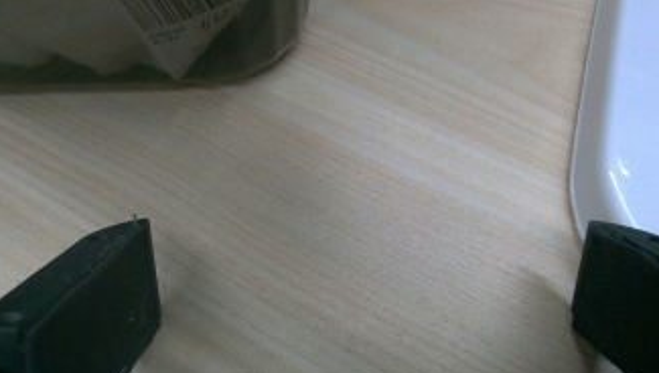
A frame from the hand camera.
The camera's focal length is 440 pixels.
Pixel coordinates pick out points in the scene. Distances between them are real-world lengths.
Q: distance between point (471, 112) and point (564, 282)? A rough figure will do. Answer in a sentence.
The Euclidean distance from point (471, 112) to point (564, 282) measures 5 centimetres.
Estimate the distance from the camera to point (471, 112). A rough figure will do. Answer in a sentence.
Along the camera's viewing axis, point (471, 112) is 12 centimetres out.
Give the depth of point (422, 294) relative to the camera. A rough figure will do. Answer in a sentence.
The distance from the camera to point (422, 294) is 10 centimetres.
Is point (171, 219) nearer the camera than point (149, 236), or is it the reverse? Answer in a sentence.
In the comparison between point (171, 219) and point (149, 236), the closer to the camera is point (149, 236).
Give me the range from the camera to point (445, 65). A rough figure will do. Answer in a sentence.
The z-distance from the camera to point (445, 65) is 13 centimetres.
